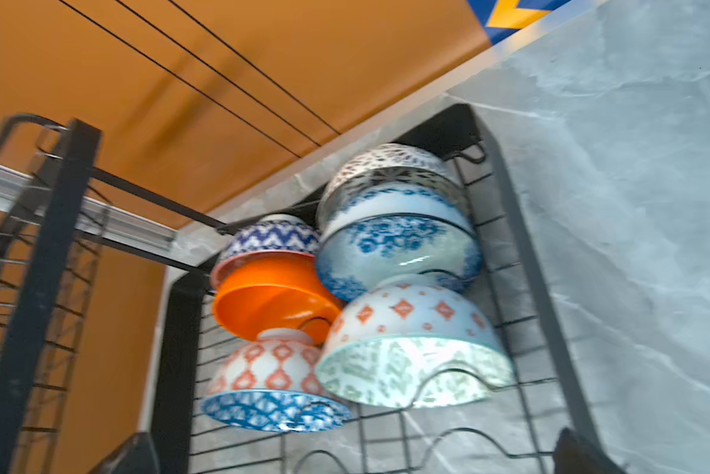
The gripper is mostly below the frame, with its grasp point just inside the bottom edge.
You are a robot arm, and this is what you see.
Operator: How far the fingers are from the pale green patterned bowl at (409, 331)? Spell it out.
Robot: one hundred twenty-five millimetres
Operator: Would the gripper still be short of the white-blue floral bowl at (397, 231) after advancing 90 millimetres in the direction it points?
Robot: yes
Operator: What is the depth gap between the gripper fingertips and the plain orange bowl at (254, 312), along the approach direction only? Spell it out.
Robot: two hundred thirty-one millimetres
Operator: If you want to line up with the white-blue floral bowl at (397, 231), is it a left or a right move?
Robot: right
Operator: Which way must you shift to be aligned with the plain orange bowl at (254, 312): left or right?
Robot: left
